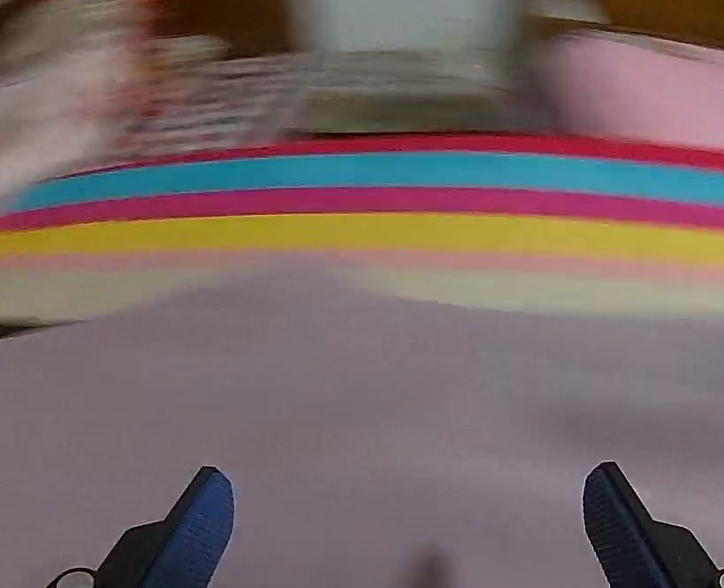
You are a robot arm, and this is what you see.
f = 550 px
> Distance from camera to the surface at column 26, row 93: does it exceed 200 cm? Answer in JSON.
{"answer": false}
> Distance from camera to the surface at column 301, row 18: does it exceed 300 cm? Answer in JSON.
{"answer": false}
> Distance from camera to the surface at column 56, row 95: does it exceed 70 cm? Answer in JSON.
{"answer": true}
